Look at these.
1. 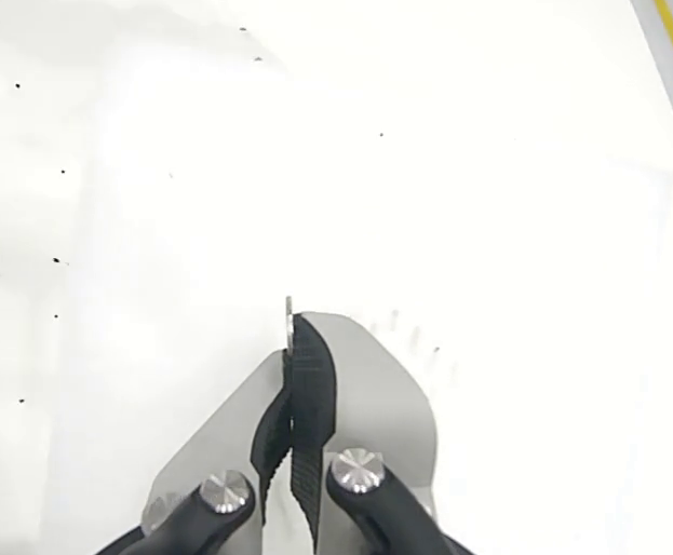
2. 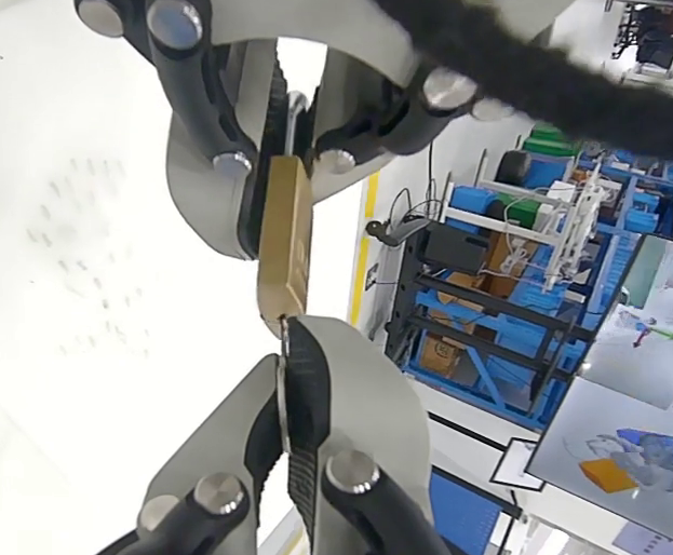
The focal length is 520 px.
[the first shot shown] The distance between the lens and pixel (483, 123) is thirty-five centimetres.
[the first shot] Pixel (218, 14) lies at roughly thirty-one centimetres from the camera.
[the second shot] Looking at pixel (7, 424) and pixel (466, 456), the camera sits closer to pixel (7, 424).
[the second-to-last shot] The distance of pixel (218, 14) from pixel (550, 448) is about thirty centimetres.
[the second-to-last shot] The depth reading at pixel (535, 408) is twenty-six centimetres.
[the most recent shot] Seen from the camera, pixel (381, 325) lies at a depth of three hundred seven centimetres.
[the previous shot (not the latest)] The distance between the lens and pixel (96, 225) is twenty-two centimetres.
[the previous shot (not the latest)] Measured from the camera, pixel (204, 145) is twenty-six centimetres away.
